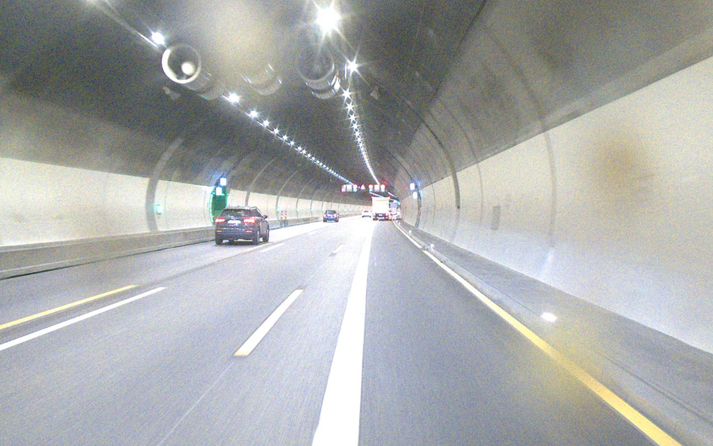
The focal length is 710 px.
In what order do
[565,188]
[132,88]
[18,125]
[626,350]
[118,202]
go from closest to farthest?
[626,350], [565,188], [18,125], [132,88], [118,202]

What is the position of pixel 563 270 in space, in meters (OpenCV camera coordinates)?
(3.92, 0.86, 13.21)

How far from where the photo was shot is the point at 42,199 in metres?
28.2

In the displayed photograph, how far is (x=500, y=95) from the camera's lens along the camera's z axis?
17011 millimetres

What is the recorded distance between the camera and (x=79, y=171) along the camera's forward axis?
102 feet

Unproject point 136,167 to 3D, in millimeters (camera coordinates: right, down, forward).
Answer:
(-11534, -2772, 37522)

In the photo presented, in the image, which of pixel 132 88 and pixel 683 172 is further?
pixel 132 88

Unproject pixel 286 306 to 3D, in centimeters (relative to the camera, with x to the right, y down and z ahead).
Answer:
(-115, 132, 1183)

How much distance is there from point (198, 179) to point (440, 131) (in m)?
26.1

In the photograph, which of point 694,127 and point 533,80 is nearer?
point 694,127

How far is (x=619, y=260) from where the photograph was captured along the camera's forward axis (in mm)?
10516

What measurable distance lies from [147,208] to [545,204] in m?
30.2

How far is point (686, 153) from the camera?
8.50 metres

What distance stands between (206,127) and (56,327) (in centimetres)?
3424

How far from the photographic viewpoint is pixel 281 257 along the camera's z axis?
23661mm

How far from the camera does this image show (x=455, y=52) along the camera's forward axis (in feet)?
58.7

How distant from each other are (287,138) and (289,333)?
54.8 m

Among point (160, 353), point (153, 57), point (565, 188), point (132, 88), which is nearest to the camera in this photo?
point (160, 353)

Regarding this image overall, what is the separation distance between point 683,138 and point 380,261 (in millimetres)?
13872

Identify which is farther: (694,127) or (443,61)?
(443,61)

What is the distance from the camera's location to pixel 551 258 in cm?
1423

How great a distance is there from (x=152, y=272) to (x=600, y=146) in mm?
11879

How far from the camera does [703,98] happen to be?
7.84m
